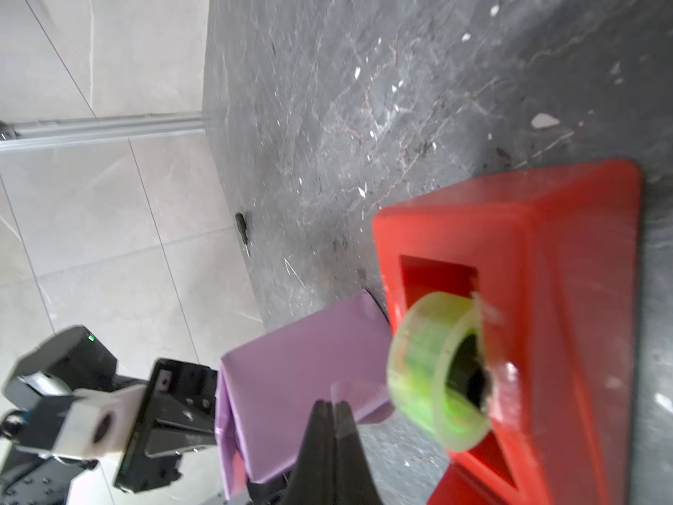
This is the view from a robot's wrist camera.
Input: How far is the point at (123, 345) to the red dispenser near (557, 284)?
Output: About 0.864 meters, straight-line.
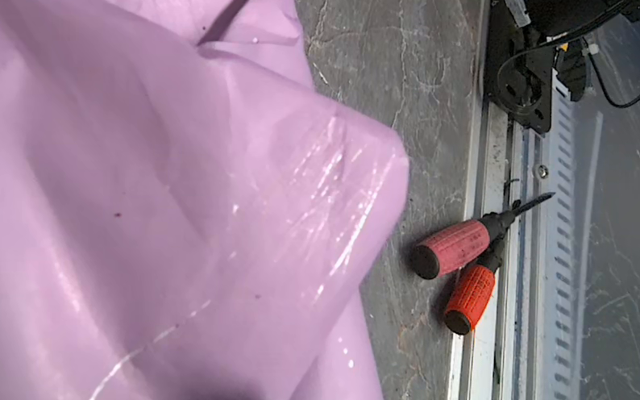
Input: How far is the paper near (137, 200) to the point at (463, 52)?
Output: About 0.359 meters, straight-line.
